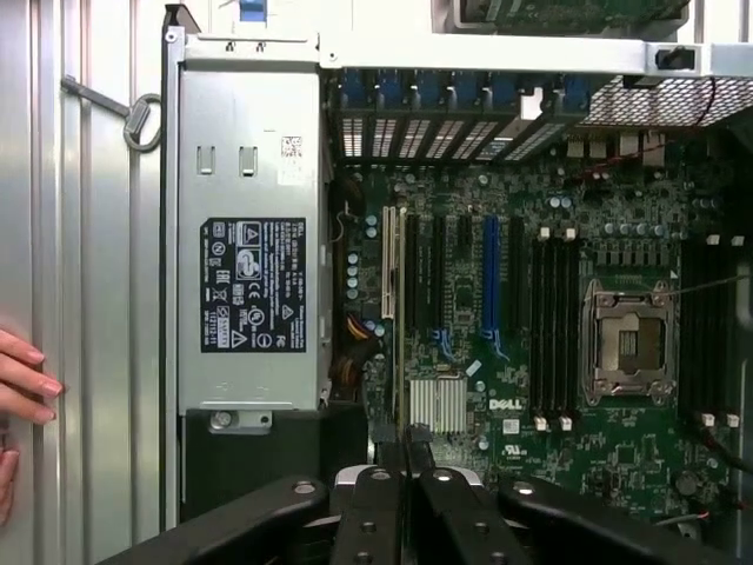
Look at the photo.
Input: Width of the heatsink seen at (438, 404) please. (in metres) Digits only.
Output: 0.045
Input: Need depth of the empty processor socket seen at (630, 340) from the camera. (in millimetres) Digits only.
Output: 373
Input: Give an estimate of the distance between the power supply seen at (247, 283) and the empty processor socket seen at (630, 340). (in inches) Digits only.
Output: 12.3
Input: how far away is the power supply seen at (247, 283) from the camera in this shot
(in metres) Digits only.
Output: 0.220
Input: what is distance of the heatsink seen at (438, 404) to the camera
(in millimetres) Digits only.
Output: 363
